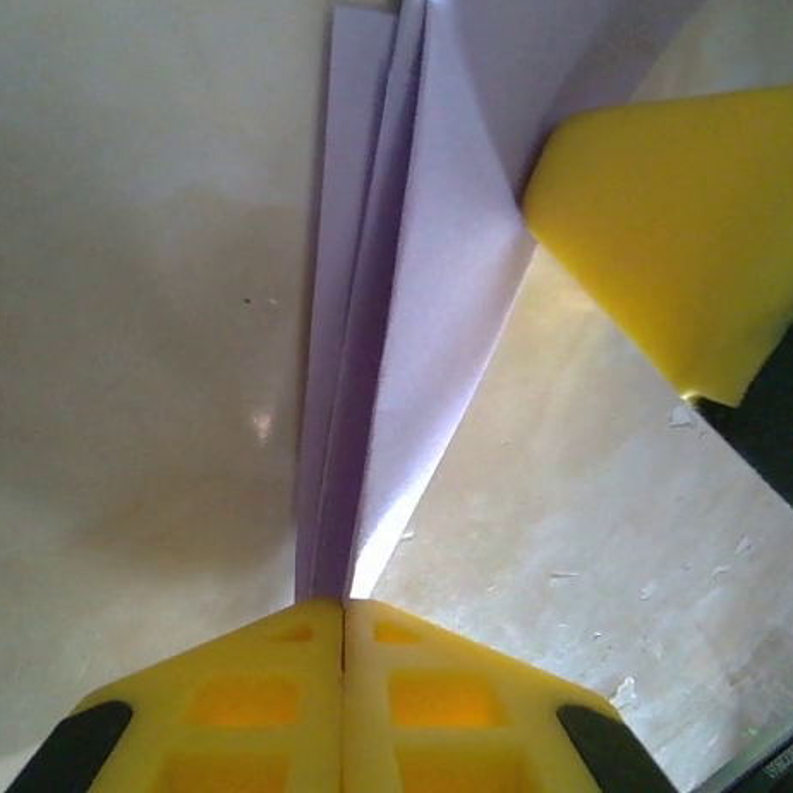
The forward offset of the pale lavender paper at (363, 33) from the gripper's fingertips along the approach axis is 0.9 centimeters.
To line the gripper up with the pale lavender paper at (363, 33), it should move 0.2 centimeters right and 7.4 centimeters up.
